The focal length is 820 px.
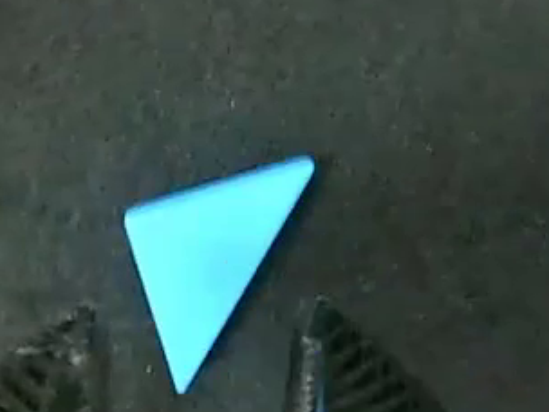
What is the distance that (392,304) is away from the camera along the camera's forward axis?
0.159 meters

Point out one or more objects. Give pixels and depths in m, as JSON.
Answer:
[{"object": "light blue triangle", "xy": [215, 255], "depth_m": 0.149}]

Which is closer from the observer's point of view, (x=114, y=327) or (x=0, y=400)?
(x=0, y=400)

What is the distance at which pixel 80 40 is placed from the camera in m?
0.140

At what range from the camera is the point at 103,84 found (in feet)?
0.466

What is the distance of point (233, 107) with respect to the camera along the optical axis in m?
0.146

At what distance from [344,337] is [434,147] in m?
0.046

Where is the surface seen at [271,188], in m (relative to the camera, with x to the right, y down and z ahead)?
(-0.001, -0.003, 0.147)

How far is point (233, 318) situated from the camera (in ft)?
0.511

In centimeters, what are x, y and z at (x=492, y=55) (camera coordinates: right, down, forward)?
(3.7, -2.6, 15.0)

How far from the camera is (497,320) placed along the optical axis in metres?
0.163

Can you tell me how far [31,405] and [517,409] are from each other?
102mm

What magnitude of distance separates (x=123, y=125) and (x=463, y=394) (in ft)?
0.275

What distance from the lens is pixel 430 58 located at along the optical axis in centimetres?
14.9

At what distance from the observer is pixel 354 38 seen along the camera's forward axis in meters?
0.146

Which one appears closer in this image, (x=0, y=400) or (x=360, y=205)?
(x=0, y=400)
